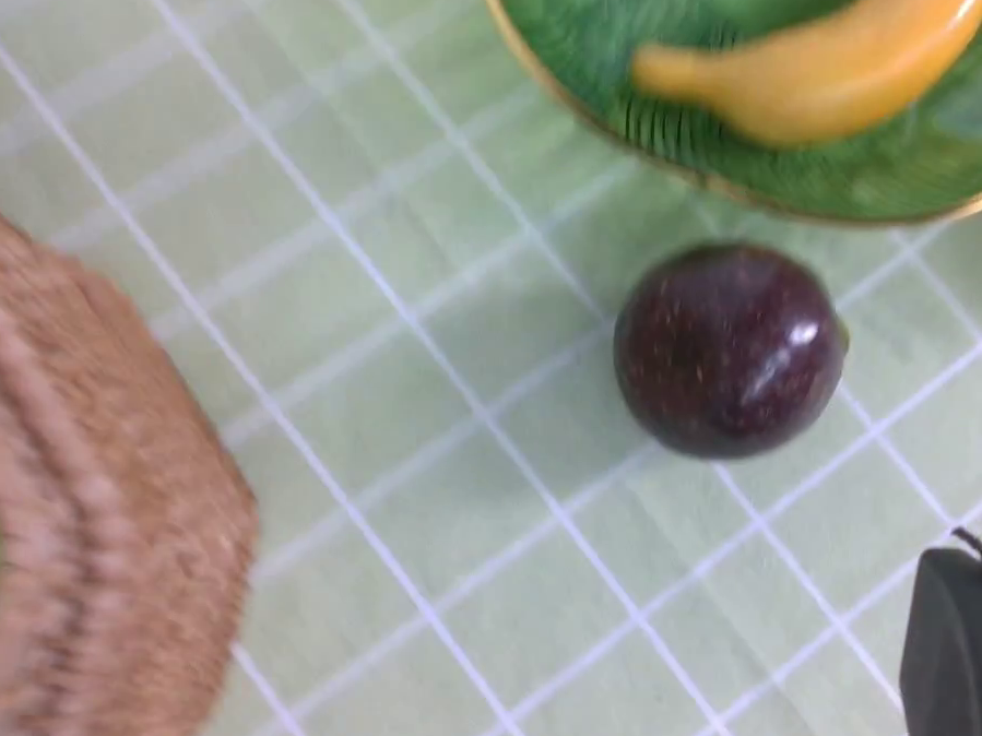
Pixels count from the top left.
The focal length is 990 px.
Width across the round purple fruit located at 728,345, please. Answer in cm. 6.1cm
